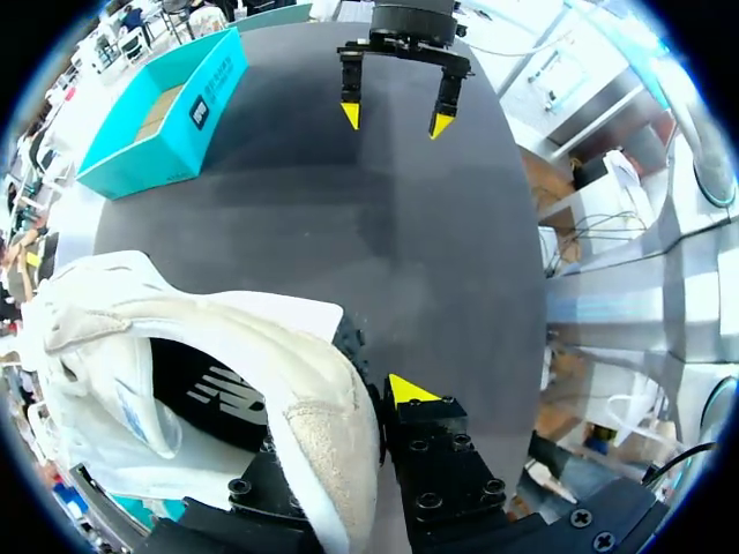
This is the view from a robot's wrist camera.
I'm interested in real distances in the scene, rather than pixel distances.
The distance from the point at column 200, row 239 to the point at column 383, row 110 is 40 cm.
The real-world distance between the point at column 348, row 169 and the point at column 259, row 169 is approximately 15 cm.
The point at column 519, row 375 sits 35 cm from the camera.
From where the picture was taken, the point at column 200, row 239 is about 32 cm away.
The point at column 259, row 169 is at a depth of 35 cm.
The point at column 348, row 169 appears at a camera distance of 36 cm.
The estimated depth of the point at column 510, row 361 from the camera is 35 cm.
